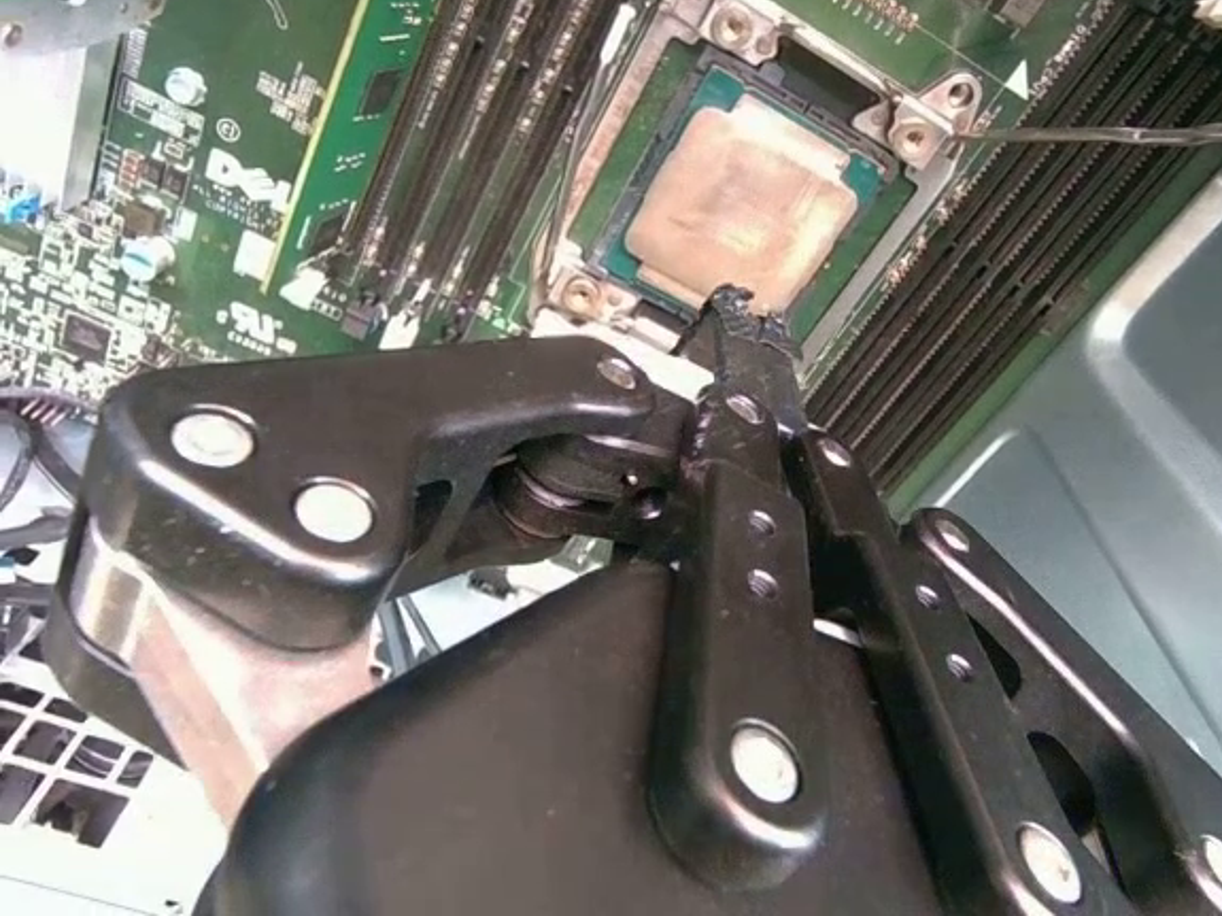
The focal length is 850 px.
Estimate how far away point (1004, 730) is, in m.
0.08
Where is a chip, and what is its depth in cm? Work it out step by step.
Pixel: (749, 205)
Opposite edges: (691, 304), (797, 122)
Size in pixels = sqrt((797 - 691)**2 + (304 - 122)**2) = 211 px
True size ~ 4.8 cm
Depth = focal length * true size / size in pixels = 850 * 4.8 / 211 = 19.3 cm
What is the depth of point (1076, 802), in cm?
9.5
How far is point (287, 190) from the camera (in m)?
0.20
